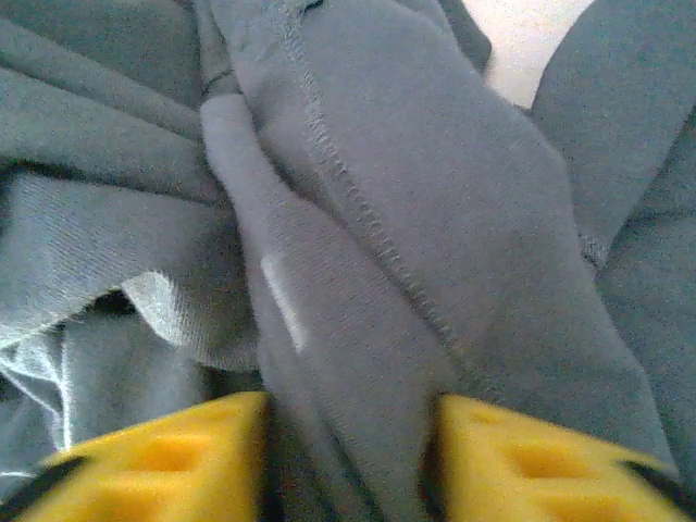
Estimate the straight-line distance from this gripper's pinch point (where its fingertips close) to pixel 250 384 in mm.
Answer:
25

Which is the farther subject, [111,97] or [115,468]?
[111,97]

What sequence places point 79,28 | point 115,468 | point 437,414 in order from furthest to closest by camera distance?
point 79,28, point 437,414, point 115,468

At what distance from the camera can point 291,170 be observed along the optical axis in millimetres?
97

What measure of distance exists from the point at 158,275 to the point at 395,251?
0.048 meters

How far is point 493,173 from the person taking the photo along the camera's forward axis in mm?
99

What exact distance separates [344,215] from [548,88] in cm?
9.1

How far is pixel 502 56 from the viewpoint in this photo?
5.79 inches

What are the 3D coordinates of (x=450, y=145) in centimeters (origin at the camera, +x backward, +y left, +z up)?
(-9.8, -2.4, 2.7)

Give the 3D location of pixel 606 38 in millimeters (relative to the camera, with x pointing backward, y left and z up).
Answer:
(-128, -79, 67)

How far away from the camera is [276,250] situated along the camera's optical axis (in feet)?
0.273

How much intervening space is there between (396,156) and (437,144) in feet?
0.034

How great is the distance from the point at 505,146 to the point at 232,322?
0.075 meters

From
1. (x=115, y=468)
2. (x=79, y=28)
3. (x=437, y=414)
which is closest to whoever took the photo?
(x=115, y=468)

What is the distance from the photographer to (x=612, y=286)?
12.5cm

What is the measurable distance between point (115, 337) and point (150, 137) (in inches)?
1.89

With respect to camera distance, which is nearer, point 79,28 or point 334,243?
point 334,243

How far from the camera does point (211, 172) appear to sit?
0.100 meters

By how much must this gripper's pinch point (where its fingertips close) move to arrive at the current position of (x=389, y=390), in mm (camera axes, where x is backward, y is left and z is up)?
(12, -7, 9)

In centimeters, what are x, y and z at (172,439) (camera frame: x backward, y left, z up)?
(-7.2, 2.9, -3.0)

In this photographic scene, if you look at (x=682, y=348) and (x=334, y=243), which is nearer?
(x=334, y=243)

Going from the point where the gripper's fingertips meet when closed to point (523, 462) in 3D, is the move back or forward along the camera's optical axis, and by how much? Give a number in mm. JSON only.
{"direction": "back", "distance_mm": 22}

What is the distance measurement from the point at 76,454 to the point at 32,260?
0.129 feet

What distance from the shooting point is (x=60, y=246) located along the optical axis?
3.18 inches

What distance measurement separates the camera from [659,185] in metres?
0.124

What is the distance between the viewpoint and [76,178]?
0.292ft

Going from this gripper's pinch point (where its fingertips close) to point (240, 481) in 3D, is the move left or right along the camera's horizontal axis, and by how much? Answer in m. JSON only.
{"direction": "left", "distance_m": 0.019}
